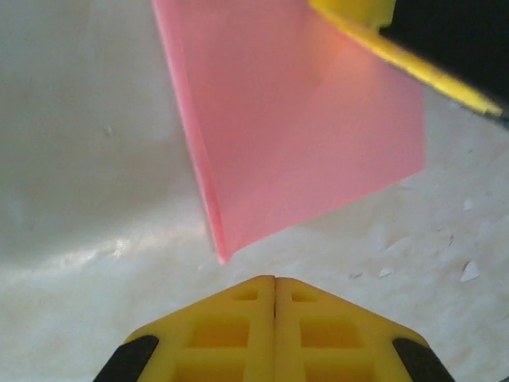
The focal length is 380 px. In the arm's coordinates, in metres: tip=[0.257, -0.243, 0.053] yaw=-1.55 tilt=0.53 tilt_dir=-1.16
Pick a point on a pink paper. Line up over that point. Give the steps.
Pink paper: at (303, 123)
Spot straight below the gripper: (218, 232)
Gap right in the picture: about 0.032 m
Gap up in the picture: about 0.034 m
Picture right, in the arm's axes = (cos(yaw), sin(yaw)) = (cos(-1.55), sin(-1.55)) = (0.021, -1.000)
Picture up, in the arm's axes = (-sin(yaw), cos(yaw)) = (1.000, 0.021)
Move = gap right * picture right + gap up * picture up = 0.032 * (0.021, -1.000) + 0.034 * (1.000, 0.021) = (0.035, -0.031) m
New position = tip + move = (0.257, -0.243) + (0.035, -0.031) = (0.292, -0.274) m
Distance to move = sqrt(0.035^2 + (-0.031)^2) = 0.047 m
Lined up to begin with (within 0.02 m)? 0.047 >= 0.02, so no
